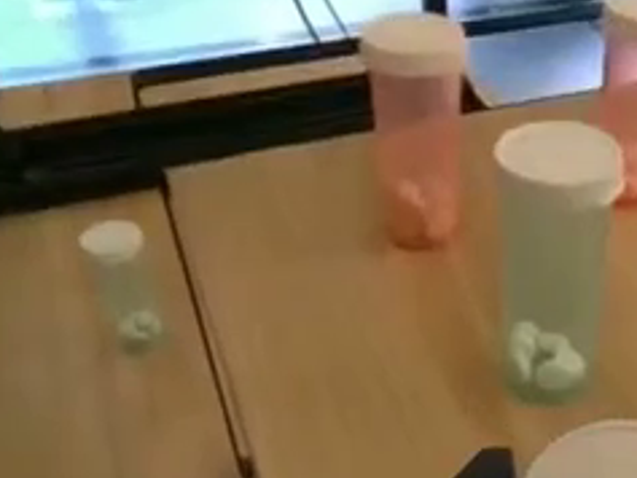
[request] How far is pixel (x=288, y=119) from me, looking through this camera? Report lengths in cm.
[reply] 63.7
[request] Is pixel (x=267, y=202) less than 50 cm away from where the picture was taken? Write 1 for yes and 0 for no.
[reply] 1
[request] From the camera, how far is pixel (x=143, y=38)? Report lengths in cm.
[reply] 309.8
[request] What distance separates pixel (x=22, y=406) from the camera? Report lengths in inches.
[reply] 17.4
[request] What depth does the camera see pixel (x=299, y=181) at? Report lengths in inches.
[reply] 11.6
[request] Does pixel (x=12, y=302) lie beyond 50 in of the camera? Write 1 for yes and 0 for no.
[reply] 0
